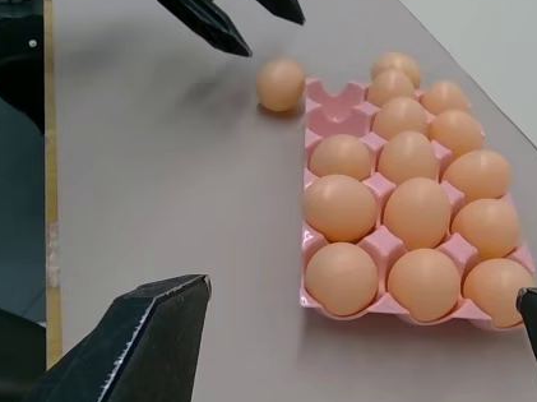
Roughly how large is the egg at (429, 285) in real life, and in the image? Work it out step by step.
Actual size: about 3.8 cm
Edges: (401, 258), (452, 308)
Size in the image = sqrt((452 - 401)^2 + (308 - 258)^2) = 71 px
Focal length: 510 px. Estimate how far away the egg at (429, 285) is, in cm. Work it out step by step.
Depth = focal length * actual size / size in the image = 510 * 3.8 / 71 = 27.3 cm
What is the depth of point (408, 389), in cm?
26.2
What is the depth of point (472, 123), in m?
0.373
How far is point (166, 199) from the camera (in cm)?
33.4
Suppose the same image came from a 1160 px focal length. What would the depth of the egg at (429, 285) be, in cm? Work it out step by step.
Depth = focal length * actual size / size in the image = 1160 * 3.8 / 71 = 62.1 cm
